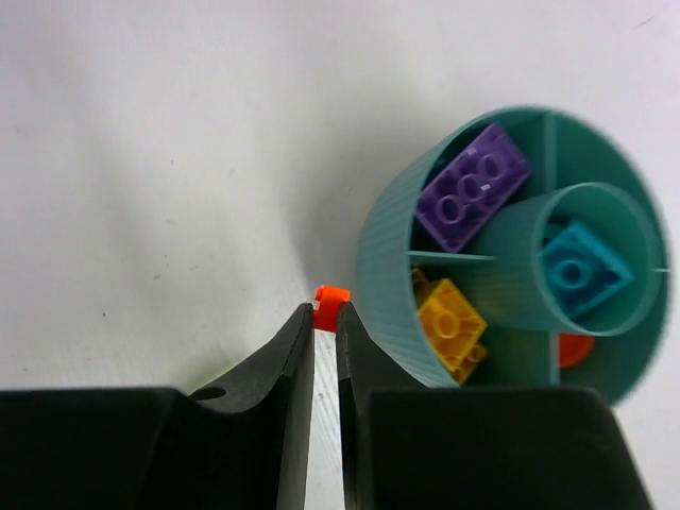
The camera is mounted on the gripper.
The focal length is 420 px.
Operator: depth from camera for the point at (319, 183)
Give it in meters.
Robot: 0.262 meters
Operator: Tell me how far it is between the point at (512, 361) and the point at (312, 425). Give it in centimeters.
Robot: 11.9 centimeters
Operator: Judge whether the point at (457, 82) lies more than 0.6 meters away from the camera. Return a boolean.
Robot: false
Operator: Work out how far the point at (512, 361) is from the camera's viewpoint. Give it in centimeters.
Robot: 20.8 centimeters
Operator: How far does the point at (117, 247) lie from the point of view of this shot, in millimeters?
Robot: 227 millimeters
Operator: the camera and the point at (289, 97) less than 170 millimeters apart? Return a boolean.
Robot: false
